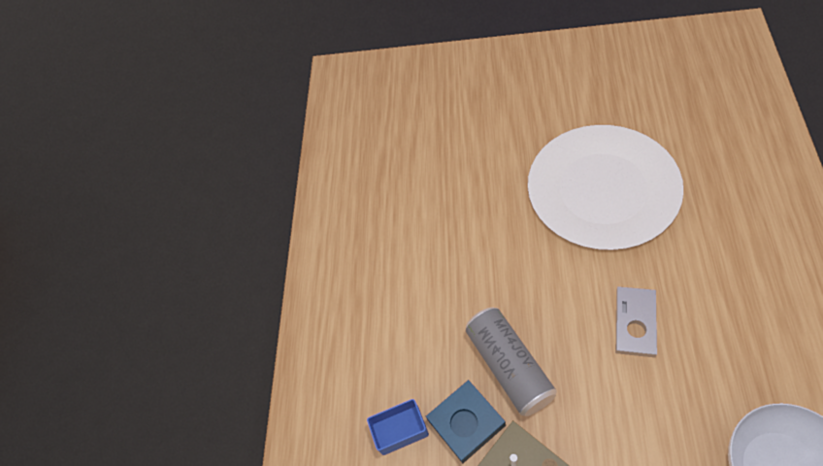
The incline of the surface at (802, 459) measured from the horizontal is 0 deg.
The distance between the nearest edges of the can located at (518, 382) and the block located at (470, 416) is 2cm.
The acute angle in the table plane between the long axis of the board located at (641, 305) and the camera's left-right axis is 80 deg.
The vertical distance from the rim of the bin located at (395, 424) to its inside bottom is 3cm.
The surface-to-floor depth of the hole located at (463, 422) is 1cm.
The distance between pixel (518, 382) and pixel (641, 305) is 20cm.
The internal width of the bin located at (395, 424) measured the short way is 4cm.
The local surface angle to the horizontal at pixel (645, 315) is 0 deg.
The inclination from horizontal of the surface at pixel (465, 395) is 0 deg.
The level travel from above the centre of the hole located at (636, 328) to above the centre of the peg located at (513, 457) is 23cm.
